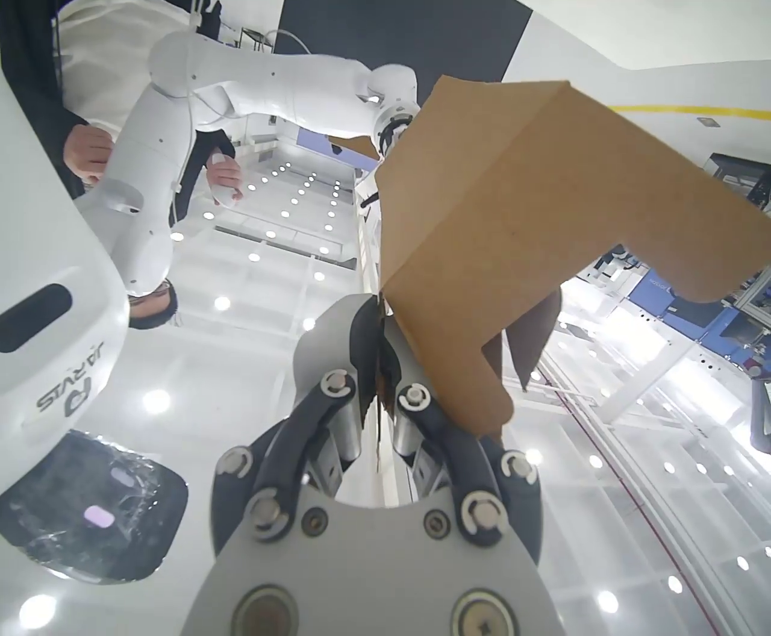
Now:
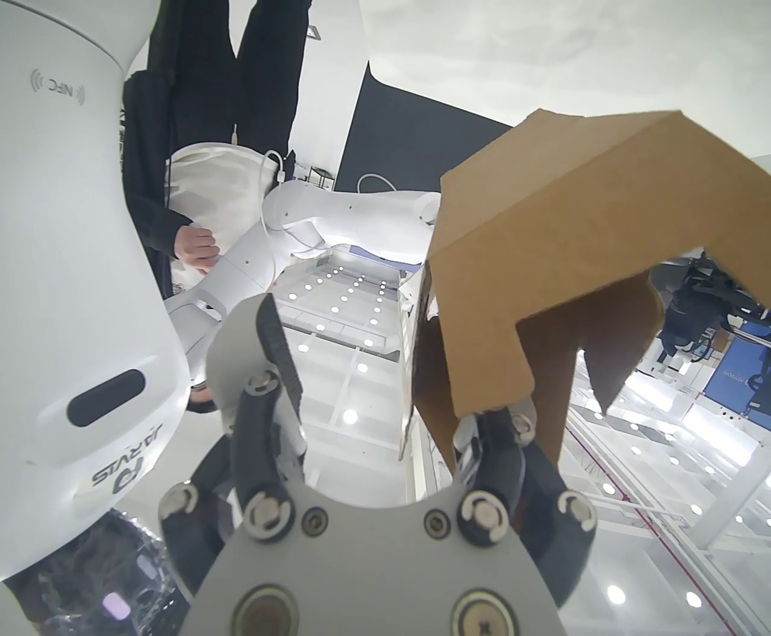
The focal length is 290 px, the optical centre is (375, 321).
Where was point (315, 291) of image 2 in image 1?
[260, 193]
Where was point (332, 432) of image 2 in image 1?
[293, 340]
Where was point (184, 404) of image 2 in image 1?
[125, 320]
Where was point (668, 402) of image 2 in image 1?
[596, 305]
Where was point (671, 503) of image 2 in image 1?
[585, 387]
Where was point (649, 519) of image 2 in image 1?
[565, 399]
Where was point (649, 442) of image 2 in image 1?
[574, 338]
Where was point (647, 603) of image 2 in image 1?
[559, 463]
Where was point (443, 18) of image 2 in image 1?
out of view
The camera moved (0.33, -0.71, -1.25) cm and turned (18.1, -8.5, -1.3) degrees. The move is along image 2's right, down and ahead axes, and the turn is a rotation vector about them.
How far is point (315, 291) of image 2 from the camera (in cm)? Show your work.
Same point in image 1: (260, 193)
Lens distortion: small
With the camera's turn undone = (260, 193) rotated by (-18.1, 8.5, 1.3) degrees = (316, 293)
Shift in y = 293 - 291 = 2 px, too small to triangulate
Depth ≈ 979.5 cm
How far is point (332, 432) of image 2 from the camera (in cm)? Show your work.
Same point in image 1: (293, 340)
Lens distortion: small
With the camera's turn undone = (293, 340) rotated by (-18.1, 8.5, 1.3) degrees = (333, 434)
Shift in y = 434 - 432 = 2 px, too small to triangulate
Depth ≈ 719.6 cm
